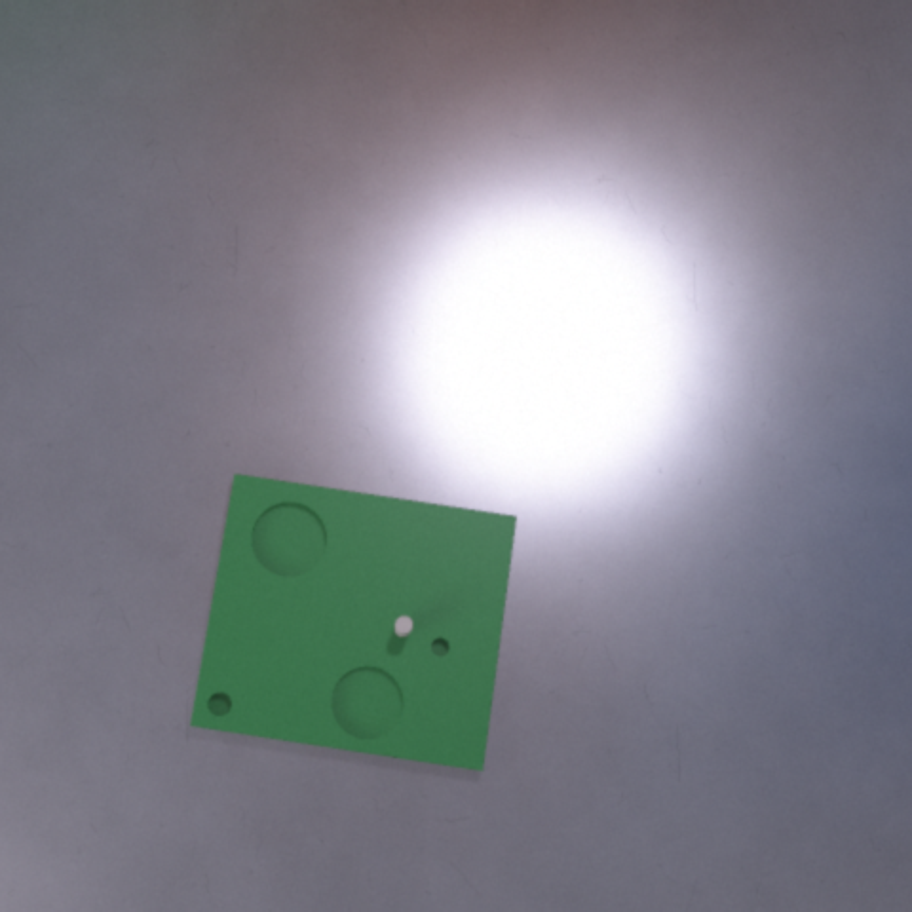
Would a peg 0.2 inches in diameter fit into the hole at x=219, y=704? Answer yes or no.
Yes

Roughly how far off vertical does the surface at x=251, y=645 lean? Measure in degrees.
90

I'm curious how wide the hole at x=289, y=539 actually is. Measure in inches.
1.5

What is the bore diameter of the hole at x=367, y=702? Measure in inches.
1.5

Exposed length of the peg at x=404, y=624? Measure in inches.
0.8

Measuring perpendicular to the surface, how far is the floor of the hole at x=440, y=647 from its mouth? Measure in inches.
0.2

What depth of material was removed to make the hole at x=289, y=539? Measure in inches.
0.2

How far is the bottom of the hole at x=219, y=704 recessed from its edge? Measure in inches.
0.3

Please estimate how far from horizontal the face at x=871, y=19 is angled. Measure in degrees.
0

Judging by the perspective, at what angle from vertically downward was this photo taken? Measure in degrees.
13

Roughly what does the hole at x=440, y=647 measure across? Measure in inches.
0.4

